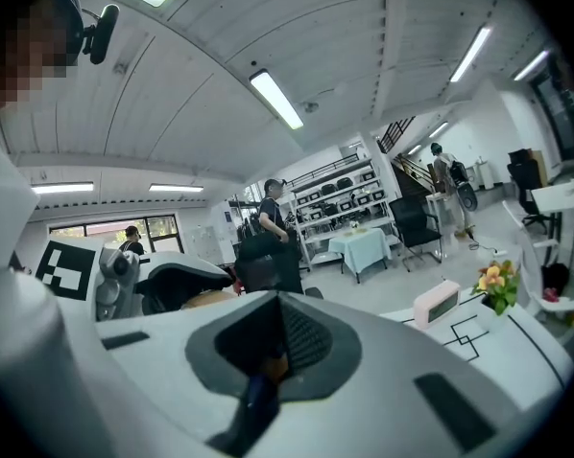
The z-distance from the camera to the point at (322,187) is 2.90 m.
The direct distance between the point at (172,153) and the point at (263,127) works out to 1.60 m.
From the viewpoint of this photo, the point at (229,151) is 2.46 m away.
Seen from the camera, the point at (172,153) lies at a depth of 1.82 m.
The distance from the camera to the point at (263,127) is 2.12 m.
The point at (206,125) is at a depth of 1.62 m.
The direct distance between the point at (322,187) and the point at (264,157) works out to 1.53 m.
